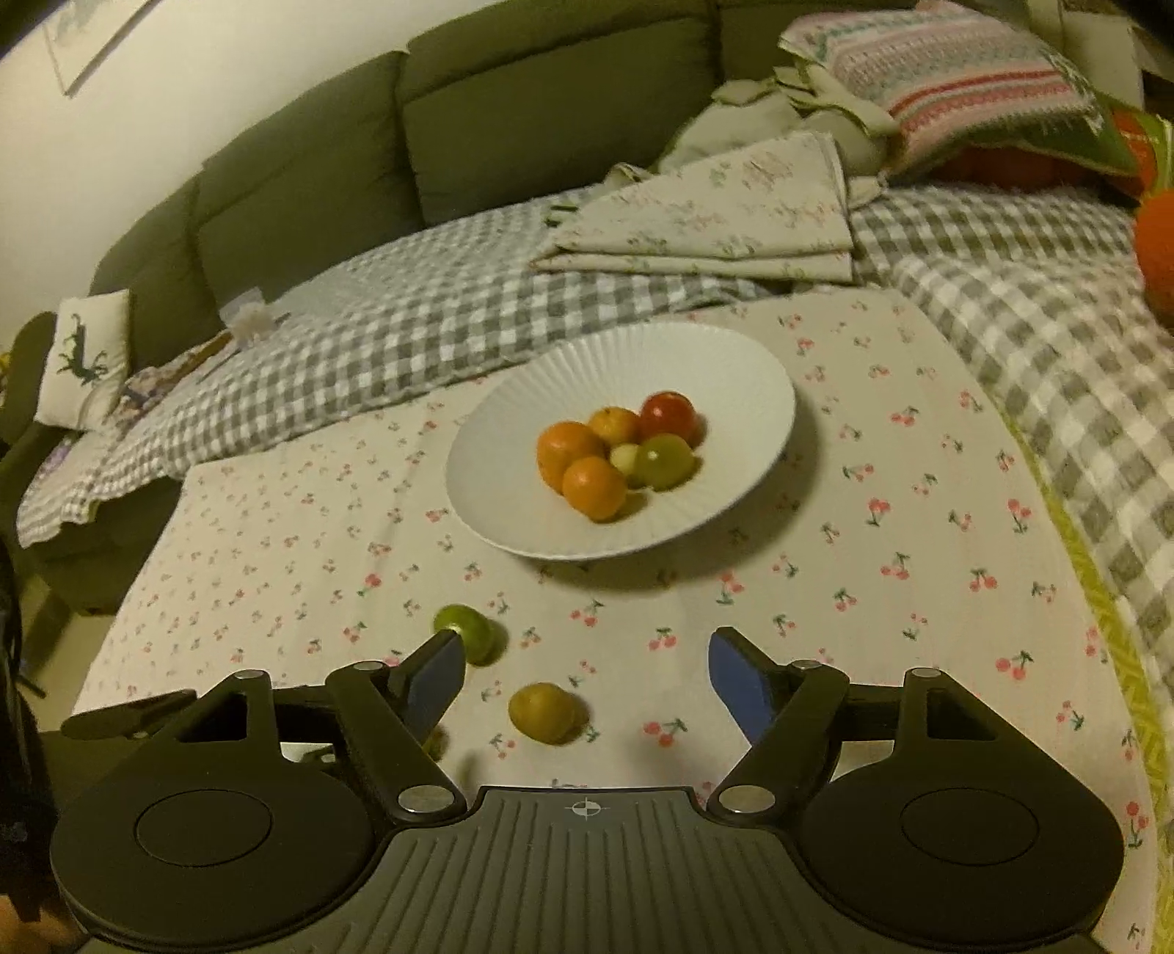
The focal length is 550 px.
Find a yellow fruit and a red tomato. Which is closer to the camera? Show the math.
Yellow fruit: pixel (593, 485), depth ≈ 27.5 cm
Red tomato: pixel (666, 412), depth ≈ 31.0 cm
Compare the depths: 27.5 < 31.0
Closer to the camera: yellow fruit
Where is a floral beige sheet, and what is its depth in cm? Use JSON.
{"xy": [899, 541], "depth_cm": 23.5}
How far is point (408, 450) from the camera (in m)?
0.432
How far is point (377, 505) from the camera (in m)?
0.395
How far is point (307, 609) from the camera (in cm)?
34.0
